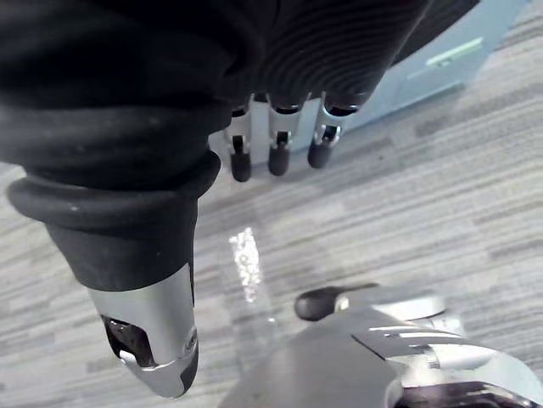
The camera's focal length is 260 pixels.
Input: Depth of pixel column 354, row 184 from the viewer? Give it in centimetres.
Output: 59.2 centimeters
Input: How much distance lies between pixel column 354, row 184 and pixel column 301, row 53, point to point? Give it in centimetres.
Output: 56.0 centimeters
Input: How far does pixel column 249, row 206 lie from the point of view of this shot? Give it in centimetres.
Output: 63.7 centimeters
